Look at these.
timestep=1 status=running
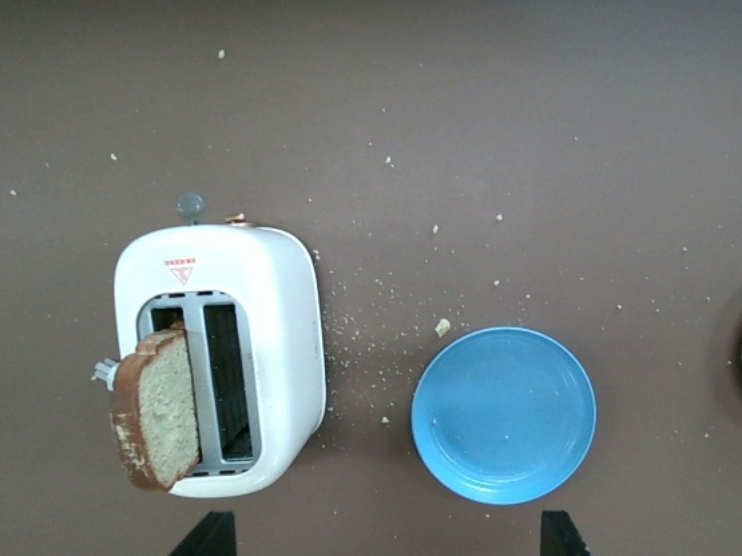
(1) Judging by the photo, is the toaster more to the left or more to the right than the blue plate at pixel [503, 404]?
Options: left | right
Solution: left
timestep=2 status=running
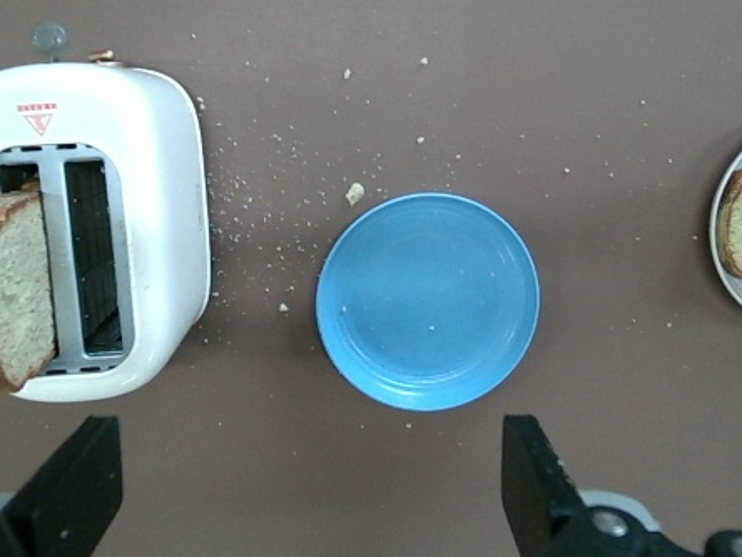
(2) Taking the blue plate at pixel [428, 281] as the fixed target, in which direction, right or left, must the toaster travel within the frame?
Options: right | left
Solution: right
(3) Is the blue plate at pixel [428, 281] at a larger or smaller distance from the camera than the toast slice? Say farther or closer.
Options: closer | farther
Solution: farther
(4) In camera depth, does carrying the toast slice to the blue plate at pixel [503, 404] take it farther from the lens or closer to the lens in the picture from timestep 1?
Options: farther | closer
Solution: farther
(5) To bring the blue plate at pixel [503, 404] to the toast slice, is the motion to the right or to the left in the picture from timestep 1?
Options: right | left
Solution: left
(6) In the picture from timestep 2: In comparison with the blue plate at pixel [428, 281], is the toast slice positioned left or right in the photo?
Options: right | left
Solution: left
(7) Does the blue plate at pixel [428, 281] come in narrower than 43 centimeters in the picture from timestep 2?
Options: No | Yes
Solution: Yes
